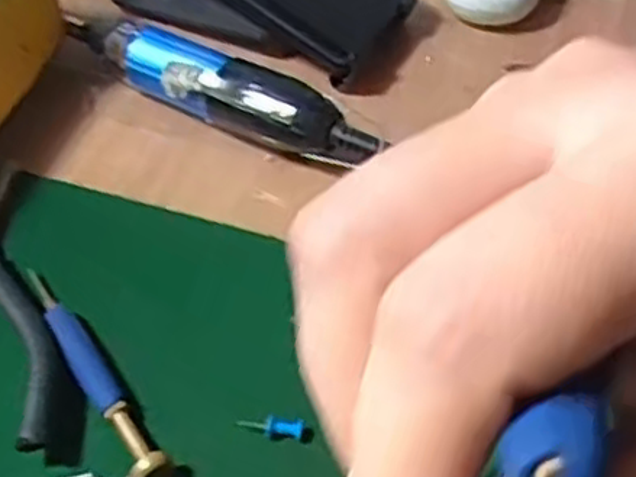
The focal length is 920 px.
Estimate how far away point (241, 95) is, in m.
0.408
